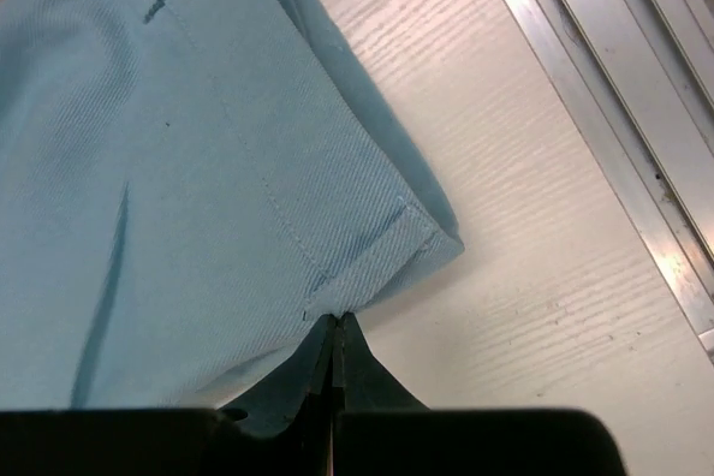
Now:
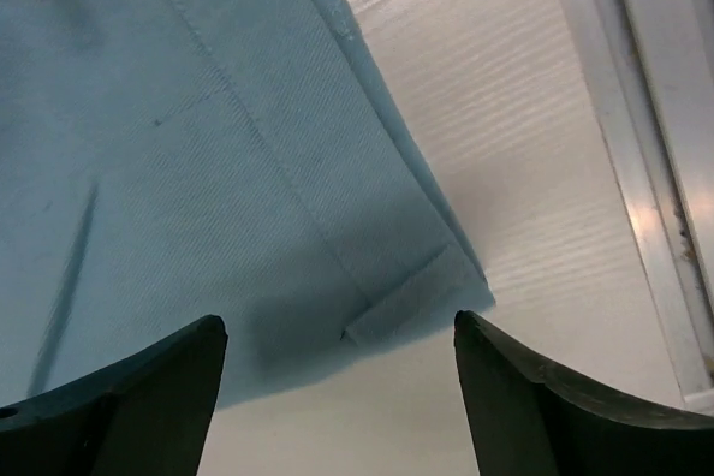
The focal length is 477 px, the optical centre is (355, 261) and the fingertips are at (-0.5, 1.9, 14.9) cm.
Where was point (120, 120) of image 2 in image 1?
[149, 129]
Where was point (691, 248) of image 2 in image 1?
[669, 189]
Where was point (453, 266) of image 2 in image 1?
[414, 226]
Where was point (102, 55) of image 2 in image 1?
[136, 79]
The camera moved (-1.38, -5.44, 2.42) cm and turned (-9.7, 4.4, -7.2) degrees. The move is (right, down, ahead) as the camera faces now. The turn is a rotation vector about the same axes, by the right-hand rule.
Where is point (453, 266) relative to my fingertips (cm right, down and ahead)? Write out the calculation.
Same point in image 1: (414, 226)
Lens distortion: small
With the camera's turn undone = (414, 226) rotated by (9.7, -4.4, 7.2) degrees = (387, 149)
Shift in y = 149 - 266 = -117 px
Pixels from centre = 149 - 261 = -112 px
Depth = (focal length * move down - pixels from centre * move ahead) / shift = (477 * (-5.44) - (-112) * 2.42) / (-117) = (-2594.88 - (-271.04)) / (-117) = -2323.84 / (-117) = 19.9 cm
Right of the camera = (x - centre x) * depth / focal length = (453 - 355) * 19.9 / 477 = 4.1 cm
Down from the camera = (y - centre y) * depth / focal length = (266 - 261) * 19.9 / 477 = 0.2 cm
From the fingertips = (right, down, depth) - fingertips = (4.1, 0.2, 19.9) - (-0.5, 1.9, 14.9) = (4.6, -1.7, 5.0) cm
Is that point where the fingertips would close? no
